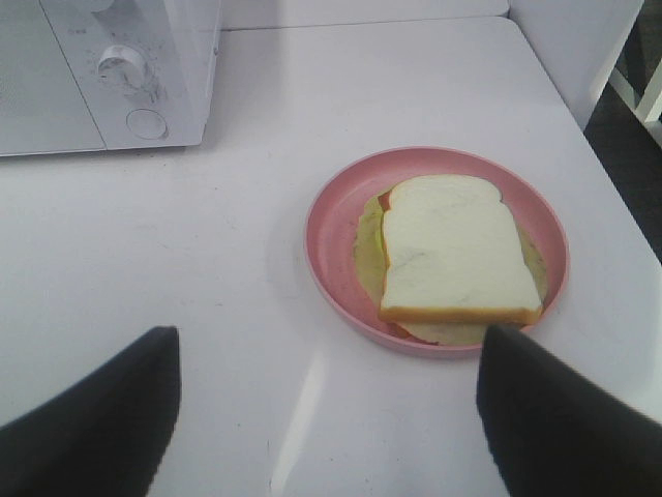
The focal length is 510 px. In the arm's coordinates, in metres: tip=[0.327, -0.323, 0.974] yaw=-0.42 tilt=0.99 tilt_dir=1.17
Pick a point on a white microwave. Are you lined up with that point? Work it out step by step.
White microwave: at (101, 75)
Spot straight below the gripper: below the image
Error right in the image ≈ -0.187 m
Error up in the image ≈ 0.309 m
Image right, in the arm's axes = (cos(yaw), sin(yaw)) = (cos(-0.42), sin(-0.42)) = (0.913, -0.408)
Image up, in the arm's axes = (-sin(yaw), cos(yaw)) = (0.408, 0.913)
Move = error right × image right + error up × image up = -0.187 × (0.913, -0.408) + 0.309 × (0.408, 0.913) = (-0.045, 0.358) m
Target = tip + move = (0.327, -0.323) + (-0.045, 0.358) = (0.282, 0.035) m
Length of the move = √((-0.045)² + 0.358²) = 0.361 m
Lined up (within 0.02 m)? 0.361 ≥ 0.02, so no
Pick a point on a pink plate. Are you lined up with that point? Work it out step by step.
Pink plate: at (336, 209)
Spot straight below the gripper: below the image
Error right in the image ≈ 0.005 m
Error up in the image ≈ 0.240 m
Image right, in the arm's axes = (cos(yaw), sin(yaw)) = (cos(-0.42), sin(-0.42)) = (0.913, -0.408)
Image up, in the arm's axes = (-sin(yaw), cos(yaw)) = (0.408, 0.913)
Move = error right × image right + error up × image up = 0.005 × (0.913, -0.408) + 0.240 × (0.408, 0.913) = (0.102, 0.217) m
Target = tip + move = (0.327, -0.323) + (0.102, 0.217) = (0.429, -0.106) m
Length of the move = √(0.102² + 0.217²) = 0.240 m
Lined up (within 0.02 m)? 0.240 ≥ 0.02, so no
